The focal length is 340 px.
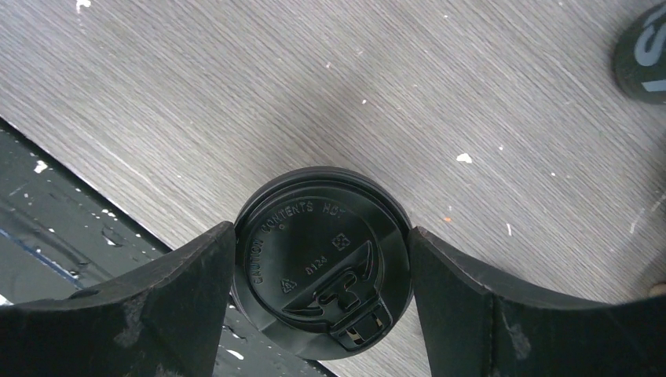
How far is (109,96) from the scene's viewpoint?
233 mm

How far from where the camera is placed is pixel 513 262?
259mm

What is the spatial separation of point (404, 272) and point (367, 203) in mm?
34

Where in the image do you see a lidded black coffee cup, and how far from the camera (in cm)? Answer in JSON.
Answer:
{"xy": [322, 259], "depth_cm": 14.6}

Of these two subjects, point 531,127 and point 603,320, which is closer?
point 603,320

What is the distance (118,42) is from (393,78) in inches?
7.40

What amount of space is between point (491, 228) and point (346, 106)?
141 mm

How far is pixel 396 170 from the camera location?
24.5 cm

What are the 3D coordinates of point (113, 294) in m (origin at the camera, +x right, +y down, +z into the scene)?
(-0.047, 0.022, 0.073)

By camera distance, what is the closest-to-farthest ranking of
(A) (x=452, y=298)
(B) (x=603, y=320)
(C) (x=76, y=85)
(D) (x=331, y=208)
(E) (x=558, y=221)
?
(B) (x=603, y=320) → (A) (x=452, y=298) → (D) (x=331, y=208) → (C) (x=76, y=85) → (E) (x=558, y=221)

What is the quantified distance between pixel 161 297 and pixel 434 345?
8.6cm

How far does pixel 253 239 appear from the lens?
0.473 feet

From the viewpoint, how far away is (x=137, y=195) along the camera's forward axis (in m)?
0.24

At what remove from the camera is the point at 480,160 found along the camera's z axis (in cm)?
24.5

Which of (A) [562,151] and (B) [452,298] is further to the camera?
(A) [562,151]

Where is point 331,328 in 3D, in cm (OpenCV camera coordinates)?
(0.1, 6.0, 14.9)

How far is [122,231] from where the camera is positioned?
24.8 cm

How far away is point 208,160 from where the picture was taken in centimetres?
24.1
